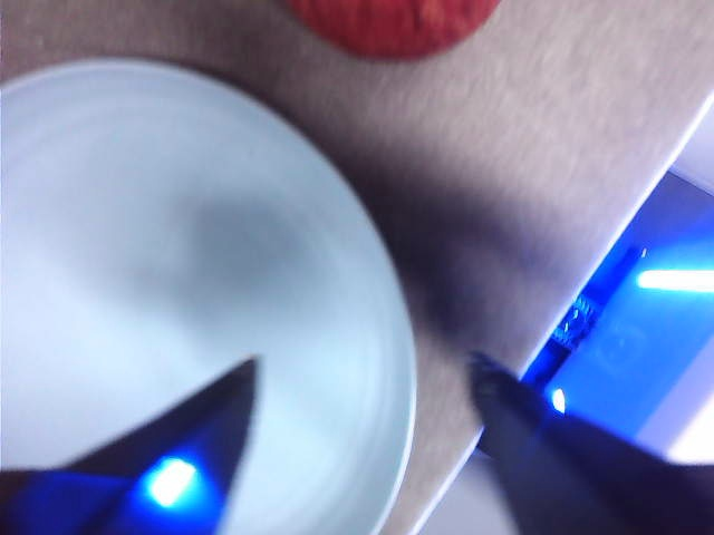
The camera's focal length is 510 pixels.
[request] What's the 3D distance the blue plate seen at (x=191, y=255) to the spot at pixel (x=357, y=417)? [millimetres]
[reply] Approx. 84mm
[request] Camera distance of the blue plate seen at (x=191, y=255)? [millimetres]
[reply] Approx. 187mm
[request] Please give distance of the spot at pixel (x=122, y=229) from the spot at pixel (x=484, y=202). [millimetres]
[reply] Approx. 132mm
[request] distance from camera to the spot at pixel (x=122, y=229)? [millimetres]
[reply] Approx. 189mm
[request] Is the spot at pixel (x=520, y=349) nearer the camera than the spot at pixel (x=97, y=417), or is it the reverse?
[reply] The spot at pixel (x=520, y=349)
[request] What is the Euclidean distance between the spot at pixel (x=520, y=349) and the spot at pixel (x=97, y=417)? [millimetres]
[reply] Approx. 159mm
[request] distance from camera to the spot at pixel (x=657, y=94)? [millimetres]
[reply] Approx. 156mm
